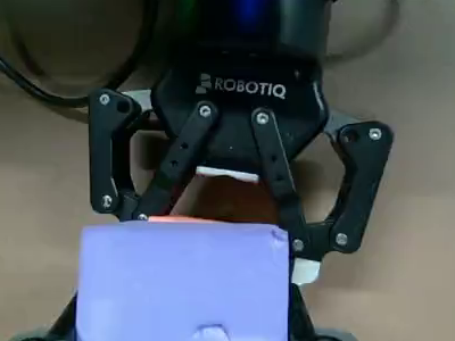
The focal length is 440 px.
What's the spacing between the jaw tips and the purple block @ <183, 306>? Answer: Distance from the claw tips to the purple block @ <183, 306> is estimated at 1.5 in.
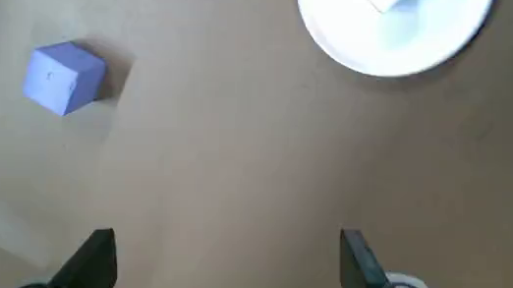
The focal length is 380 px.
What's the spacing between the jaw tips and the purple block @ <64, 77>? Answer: Distance from the claw tips to the purple block @ <64, 77> is estimated at 13.7 in.
